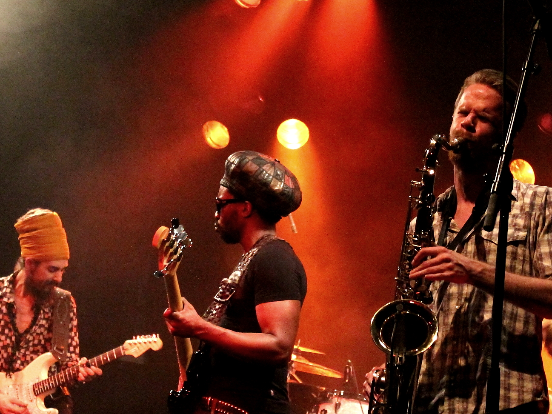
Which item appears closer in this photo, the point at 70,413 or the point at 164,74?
the point at 70,413

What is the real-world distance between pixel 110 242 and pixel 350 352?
326 cm

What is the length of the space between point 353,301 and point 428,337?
5583 millimetres

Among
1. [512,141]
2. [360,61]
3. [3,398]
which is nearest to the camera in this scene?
[512,141]

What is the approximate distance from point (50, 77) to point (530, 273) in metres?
6.82

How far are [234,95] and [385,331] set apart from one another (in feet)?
19.2

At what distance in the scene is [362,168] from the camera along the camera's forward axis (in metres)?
8.06

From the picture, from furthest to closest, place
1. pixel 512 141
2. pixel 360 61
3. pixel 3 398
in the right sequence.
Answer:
pixel 360 61
pixel 3 398
pixel 512 141

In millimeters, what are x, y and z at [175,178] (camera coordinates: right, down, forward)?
(-1265, -363, 8375)

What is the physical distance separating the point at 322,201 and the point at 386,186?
0.80 metres

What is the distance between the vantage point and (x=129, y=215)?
8.30 meters

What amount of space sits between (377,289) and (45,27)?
16.2 ft

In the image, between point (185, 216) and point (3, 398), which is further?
point (185, 216)

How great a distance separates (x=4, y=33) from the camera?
7.60 meters

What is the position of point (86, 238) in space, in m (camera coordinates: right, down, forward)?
(-2.35, 0.39, 8.19)

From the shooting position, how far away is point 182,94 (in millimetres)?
8188

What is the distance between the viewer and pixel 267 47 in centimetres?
788

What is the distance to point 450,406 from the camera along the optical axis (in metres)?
2.37

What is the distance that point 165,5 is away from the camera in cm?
779

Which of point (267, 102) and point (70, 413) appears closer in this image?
point (70, 413)

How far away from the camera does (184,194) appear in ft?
27.6

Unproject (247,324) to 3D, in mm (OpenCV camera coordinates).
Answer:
(-128, 515, 2909)

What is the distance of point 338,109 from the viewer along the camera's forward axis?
798cm
